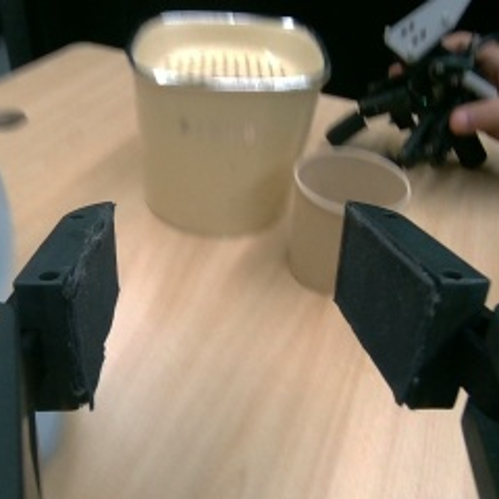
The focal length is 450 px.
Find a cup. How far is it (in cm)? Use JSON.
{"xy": [346, 173], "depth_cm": 32.3}
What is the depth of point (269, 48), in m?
0.38
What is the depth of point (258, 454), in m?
0.24
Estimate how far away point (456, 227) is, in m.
0.40
